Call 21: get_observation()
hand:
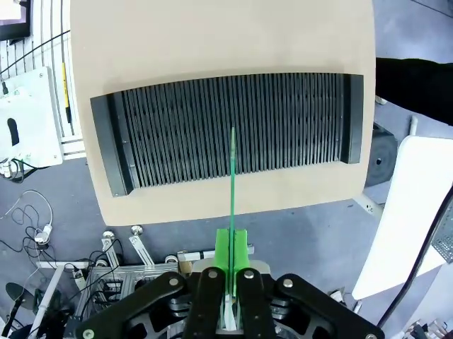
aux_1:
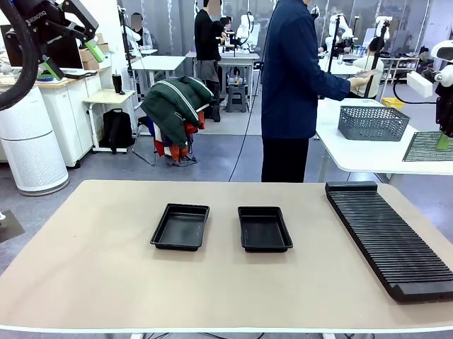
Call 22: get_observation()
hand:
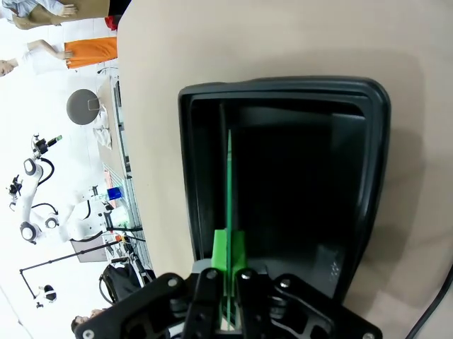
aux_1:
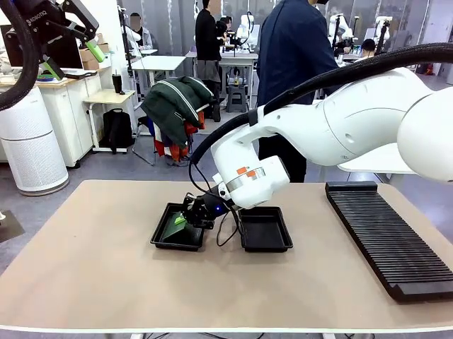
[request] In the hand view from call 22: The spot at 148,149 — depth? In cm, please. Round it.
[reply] 37 cm
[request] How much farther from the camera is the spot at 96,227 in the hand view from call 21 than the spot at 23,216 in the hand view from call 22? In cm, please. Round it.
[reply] 32 cm
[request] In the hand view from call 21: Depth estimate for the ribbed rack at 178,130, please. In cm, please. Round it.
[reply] 42 cm
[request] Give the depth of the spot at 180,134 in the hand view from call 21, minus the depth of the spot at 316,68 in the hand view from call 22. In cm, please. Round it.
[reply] 31 cm
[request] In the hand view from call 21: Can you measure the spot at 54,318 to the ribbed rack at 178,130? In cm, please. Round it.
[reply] 197 cm
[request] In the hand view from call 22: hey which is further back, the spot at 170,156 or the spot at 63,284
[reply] The spot at 63,284
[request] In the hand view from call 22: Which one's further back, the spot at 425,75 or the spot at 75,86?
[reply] The spot at 75,86
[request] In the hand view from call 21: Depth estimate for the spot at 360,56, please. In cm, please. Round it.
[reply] 43 cm
